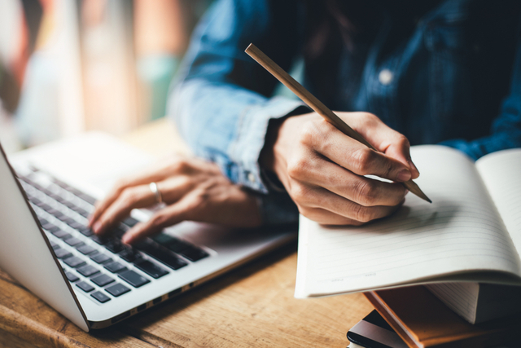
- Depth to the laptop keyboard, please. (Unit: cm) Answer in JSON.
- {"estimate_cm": 44.7}
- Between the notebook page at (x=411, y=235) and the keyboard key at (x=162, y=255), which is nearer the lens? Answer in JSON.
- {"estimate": "notebook page"}
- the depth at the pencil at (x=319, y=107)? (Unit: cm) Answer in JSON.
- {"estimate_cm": 36.6}
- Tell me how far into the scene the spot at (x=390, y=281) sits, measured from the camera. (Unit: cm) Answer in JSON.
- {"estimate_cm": 32.8}
